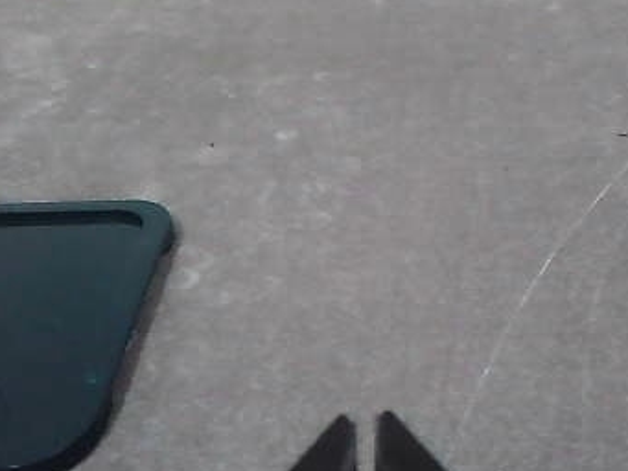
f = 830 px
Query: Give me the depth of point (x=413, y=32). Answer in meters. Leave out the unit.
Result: 0.594
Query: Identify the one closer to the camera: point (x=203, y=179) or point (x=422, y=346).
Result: point (x=422, y=346)
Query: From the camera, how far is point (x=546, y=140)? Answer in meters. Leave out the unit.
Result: 0.446
